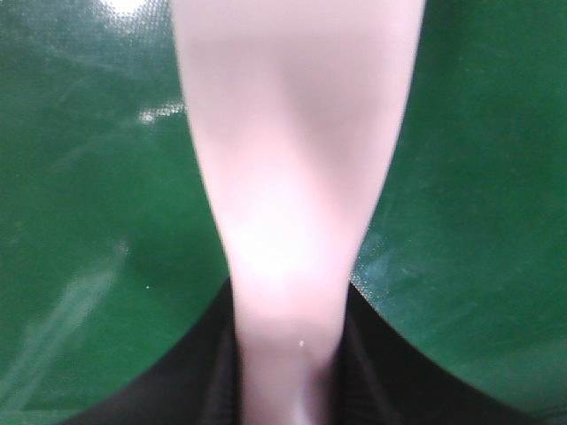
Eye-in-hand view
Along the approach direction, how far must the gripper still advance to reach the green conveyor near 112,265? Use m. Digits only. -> 0.039
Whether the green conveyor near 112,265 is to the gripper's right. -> no
